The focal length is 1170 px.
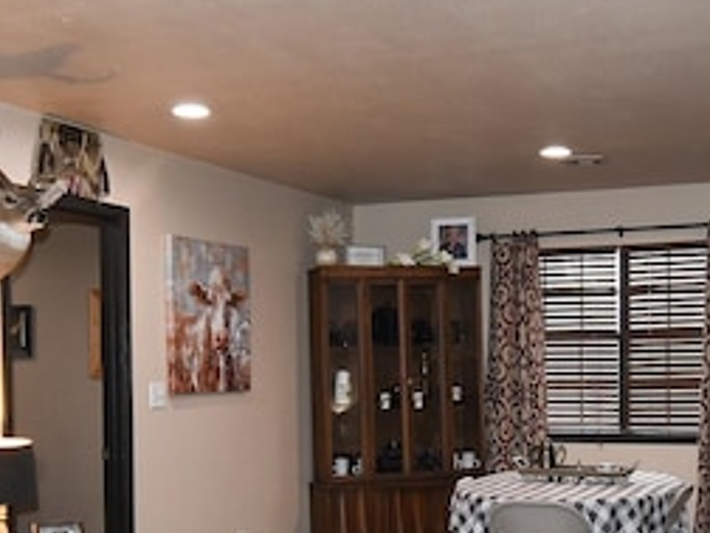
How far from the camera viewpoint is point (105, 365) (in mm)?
5672

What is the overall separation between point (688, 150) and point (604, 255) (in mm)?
1465

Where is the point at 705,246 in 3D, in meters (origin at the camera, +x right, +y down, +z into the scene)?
(2.17, -0.12, 7.20)

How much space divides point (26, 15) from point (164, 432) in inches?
106

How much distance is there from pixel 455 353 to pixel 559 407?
0.78 metres

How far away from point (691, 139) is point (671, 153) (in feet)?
1.29

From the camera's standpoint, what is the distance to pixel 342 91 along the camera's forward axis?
4800mm

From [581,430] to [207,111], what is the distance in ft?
11.8

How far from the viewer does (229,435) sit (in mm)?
6547

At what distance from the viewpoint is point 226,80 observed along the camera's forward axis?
15.1ft

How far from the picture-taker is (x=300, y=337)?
7488mm

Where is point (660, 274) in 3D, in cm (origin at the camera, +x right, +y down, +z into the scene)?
(193, 6, 734)

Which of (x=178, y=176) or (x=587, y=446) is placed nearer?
(x=178, y=176)

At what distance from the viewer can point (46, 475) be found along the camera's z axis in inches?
333

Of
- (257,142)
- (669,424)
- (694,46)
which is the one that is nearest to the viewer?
(694,46)

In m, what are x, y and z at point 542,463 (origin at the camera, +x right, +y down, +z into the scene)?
(1.12, 1.18, 6.87)

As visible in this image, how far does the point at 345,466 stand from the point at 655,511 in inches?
101

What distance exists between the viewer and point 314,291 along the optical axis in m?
7.41

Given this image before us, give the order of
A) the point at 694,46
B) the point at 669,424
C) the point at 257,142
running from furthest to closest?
the point at 669,424 > the point at 257,142 > the point at 694,46

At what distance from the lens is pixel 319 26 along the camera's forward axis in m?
3.92

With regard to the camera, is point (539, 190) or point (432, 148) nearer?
point (432, 148)

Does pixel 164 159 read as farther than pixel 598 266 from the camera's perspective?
No

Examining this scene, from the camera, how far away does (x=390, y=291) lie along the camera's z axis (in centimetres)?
748
